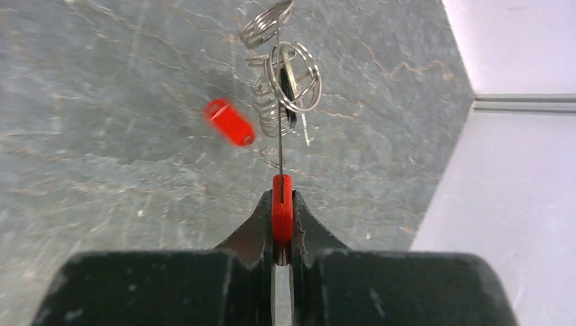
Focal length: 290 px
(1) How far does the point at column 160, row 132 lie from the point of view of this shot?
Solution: The depth is 9.3 in.
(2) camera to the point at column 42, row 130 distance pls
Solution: It's 7.5 in away.
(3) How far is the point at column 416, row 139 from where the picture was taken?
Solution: 19.3 in or so.
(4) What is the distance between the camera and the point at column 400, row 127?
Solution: Its depth is about 17.8 in.
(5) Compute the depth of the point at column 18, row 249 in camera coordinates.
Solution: About 7.6 in.
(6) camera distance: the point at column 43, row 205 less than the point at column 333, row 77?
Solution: yes
